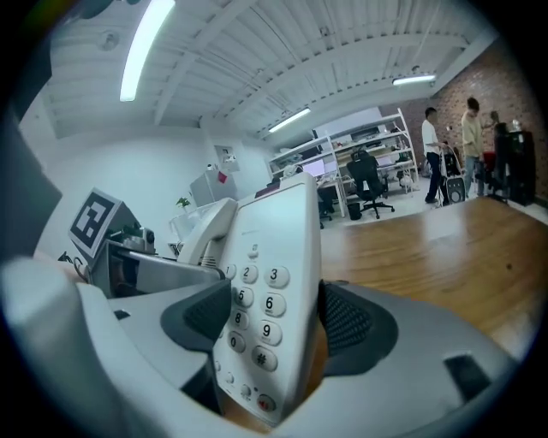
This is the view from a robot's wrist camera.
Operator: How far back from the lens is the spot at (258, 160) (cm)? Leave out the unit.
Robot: 345
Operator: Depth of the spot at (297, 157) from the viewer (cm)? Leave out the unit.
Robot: 359
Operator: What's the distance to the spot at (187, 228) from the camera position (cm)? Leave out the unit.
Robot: 113
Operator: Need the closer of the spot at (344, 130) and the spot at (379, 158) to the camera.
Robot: spot at (379, 158)
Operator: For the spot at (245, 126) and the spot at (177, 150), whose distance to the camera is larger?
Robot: spot at (245, 126)
